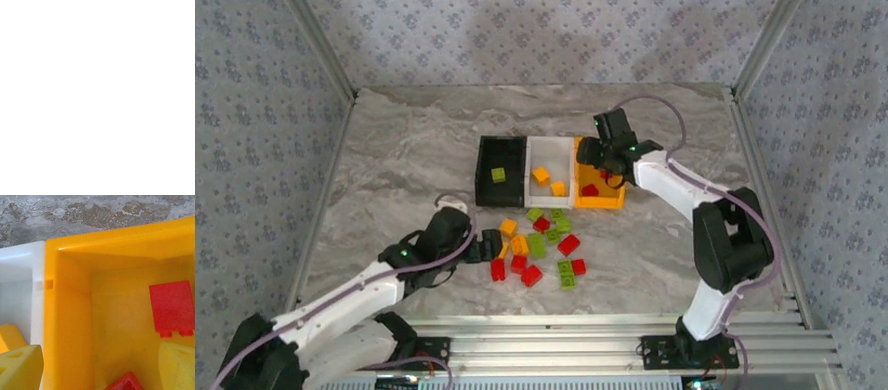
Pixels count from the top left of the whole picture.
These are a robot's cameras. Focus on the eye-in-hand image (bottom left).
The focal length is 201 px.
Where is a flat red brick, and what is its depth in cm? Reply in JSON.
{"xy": [174, 308], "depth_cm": 15.7}
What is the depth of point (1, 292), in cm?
24.3
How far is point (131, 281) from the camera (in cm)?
20.0
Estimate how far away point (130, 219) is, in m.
0.219
